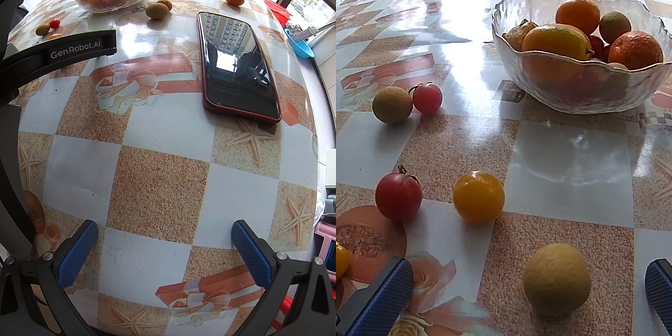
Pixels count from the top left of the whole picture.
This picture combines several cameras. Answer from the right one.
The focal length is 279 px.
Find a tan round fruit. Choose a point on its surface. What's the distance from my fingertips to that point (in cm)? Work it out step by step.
Where the fingertips would meet: at (527, 253), depth ≈ 13.1 cm
Tan round fruit: at (557, 279), depth ≈ 8.9 cm
Forward = object depth − fingertip depth = 8.9 − 13.1 = -4.2 cm
Right of the fingertips ≈ 1.0 cm
Down from the fingertips ≈ -0.2 cm
Distance = √(forward² + right² + down²) = √((-4.2)² + 1.0² + (-0.2)²) = 4.3 cm
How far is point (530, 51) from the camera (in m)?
0.130
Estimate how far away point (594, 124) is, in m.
0.169
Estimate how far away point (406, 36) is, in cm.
25.7
